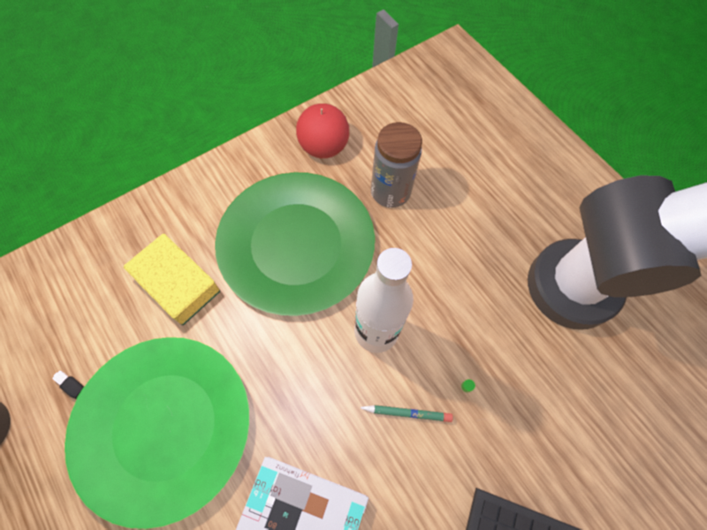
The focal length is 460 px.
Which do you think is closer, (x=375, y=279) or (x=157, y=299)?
(x=375, y=279)

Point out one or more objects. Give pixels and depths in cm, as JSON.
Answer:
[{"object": "jar", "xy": [395, 163], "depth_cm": 58.7}, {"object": "pen", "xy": [410, 412], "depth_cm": 56.3}, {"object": "bottle", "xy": [383, 302], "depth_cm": 44.8}, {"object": "plug", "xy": [69, 384], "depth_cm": 56.4}]

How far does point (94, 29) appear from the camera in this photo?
2.11m

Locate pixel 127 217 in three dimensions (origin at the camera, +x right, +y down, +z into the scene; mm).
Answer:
(-333, -70, 672)

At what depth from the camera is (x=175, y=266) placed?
1.974 ft

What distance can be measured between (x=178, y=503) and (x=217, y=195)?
41.4 centimetres

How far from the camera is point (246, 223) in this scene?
66.2cm

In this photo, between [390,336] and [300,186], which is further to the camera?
[300,186]

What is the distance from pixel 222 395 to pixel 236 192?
302mm

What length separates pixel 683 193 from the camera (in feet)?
1.51

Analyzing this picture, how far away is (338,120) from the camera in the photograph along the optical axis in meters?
0.66

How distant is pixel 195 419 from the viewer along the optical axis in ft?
1.84

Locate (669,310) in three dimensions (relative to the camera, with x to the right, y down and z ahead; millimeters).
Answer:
(440, 63, 634)

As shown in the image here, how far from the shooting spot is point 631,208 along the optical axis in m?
0.47

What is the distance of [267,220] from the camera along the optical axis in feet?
2.20

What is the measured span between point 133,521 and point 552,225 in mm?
666

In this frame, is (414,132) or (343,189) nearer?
(414,132)

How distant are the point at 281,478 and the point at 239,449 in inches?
2.38
